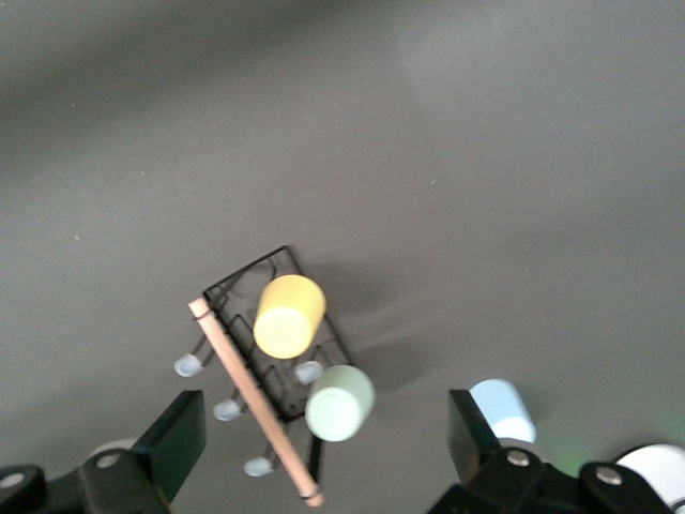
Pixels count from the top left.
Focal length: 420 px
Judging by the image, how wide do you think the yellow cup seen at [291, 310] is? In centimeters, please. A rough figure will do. 7 centimeters
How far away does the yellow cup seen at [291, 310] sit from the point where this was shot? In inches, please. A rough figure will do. 16 inches
